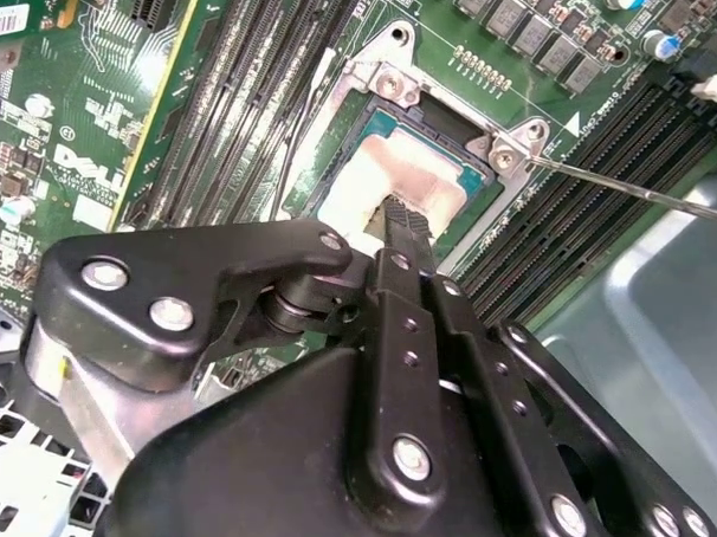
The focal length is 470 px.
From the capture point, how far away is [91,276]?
0.07 metres

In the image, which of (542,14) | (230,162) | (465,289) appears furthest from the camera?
(465,289)

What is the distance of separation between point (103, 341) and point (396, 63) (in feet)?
0.40

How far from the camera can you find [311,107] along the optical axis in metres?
0.16

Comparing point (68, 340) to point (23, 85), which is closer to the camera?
point (68, 340)

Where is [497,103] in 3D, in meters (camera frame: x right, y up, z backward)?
(0.046, 0.055, -0.154)

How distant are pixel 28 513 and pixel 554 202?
268 mm

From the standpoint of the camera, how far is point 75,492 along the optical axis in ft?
0.76

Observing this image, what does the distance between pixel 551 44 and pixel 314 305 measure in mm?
108

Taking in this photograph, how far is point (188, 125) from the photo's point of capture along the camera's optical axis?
0.16m

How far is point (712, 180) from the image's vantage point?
0.17 meters

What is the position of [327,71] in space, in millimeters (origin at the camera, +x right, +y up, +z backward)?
(-10, 63, -149)

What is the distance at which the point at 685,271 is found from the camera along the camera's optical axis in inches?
6.43

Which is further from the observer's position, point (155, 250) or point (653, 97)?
point (653, 97)

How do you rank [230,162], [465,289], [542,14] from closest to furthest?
[542,14] → [230,162] → [465,289]

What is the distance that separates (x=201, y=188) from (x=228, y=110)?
3.1cm

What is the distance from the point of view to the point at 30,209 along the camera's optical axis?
18.1cm

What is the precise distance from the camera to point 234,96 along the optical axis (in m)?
0.15

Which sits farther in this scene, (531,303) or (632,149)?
(531,303)

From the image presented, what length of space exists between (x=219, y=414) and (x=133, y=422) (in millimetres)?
12

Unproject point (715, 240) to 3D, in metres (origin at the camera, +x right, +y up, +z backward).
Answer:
(0.122, 0.010, -0.159)

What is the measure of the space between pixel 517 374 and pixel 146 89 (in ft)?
0.48

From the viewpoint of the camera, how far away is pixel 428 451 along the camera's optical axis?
0.210 ft
